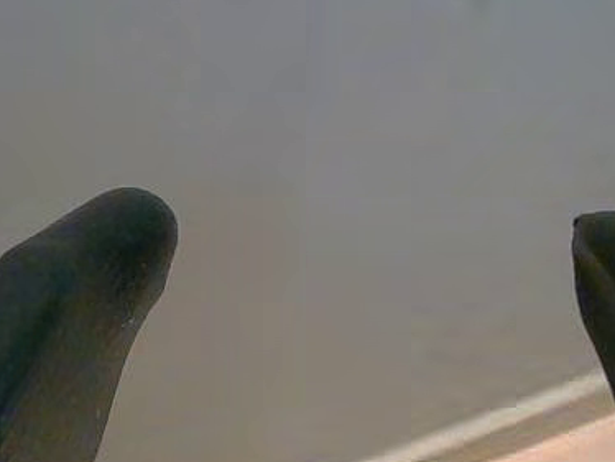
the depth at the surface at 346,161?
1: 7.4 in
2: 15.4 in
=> 2
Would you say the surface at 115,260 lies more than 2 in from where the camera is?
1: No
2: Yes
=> 2
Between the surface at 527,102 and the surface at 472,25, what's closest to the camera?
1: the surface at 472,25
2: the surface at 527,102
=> 1
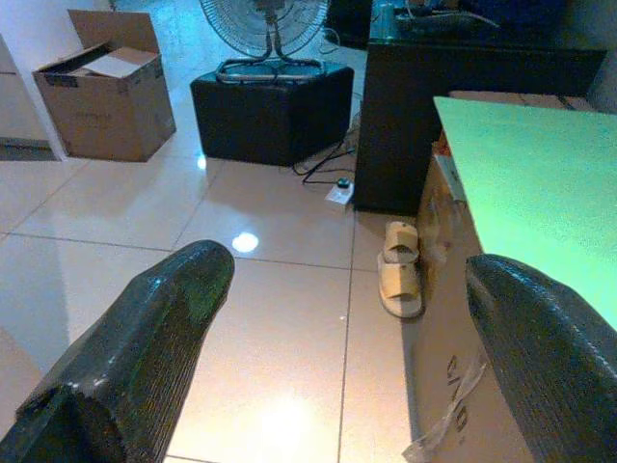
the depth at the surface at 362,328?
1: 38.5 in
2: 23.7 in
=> 1
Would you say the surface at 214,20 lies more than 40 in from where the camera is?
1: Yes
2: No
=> 1
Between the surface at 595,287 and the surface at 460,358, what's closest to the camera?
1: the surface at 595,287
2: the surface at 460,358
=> 1
